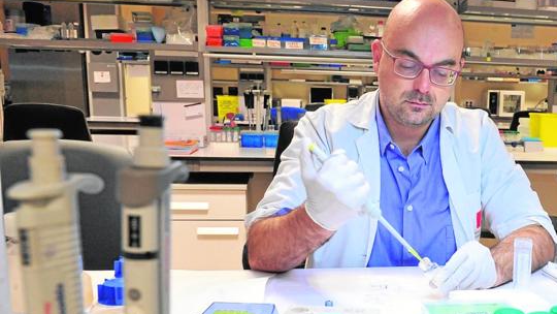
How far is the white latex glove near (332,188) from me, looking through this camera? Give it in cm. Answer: 98 cm
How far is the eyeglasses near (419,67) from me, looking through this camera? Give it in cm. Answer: 130 cm
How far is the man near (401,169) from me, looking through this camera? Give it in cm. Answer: 136 cm
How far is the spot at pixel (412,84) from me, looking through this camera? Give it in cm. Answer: 131 cm
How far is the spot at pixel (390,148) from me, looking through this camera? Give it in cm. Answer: 137 cm
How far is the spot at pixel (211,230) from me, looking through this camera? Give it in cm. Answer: 201 cm
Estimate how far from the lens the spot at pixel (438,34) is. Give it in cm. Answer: 130 cm
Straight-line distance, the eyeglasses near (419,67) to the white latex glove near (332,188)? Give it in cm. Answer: 42 cm
